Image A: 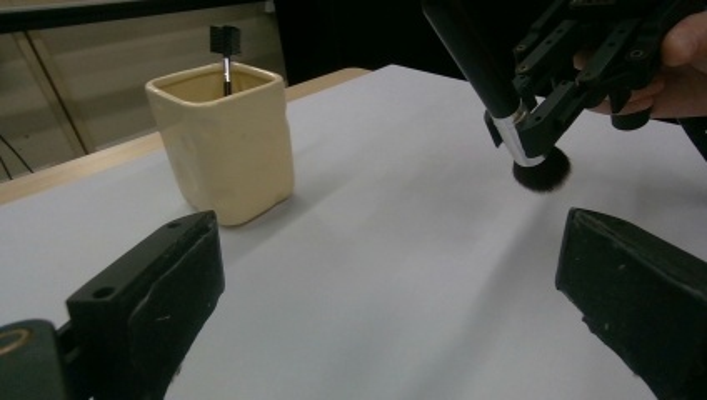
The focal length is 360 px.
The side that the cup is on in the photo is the left.
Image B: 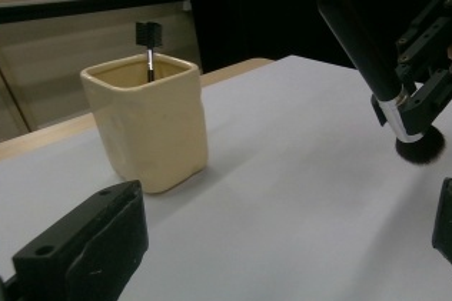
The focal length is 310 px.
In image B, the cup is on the left.
